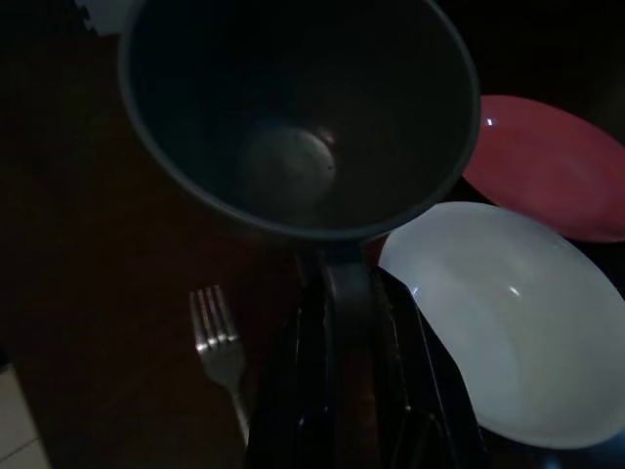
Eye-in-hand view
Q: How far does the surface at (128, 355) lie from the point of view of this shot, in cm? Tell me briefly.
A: That's 24.9 centimeters.
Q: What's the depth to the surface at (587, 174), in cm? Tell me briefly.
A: The camera is 39.5 centimeters from the surface at (587, 174).
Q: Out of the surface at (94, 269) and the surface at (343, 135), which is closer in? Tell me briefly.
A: Should be the surface at (343, 135).
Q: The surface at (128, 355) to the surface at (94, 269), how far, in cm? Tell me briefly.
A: Somewhere around 7.6 centimeters.
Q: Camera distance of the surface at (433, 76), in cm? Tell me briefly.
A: Somewhere near 12.3 centimeters.
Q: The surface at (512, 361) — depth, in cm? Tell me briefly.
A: Depth: 25.7 centimeters.
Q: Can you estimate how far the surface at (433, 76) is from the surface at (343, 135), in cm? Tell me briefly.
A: About 4.6 centimeters apart.
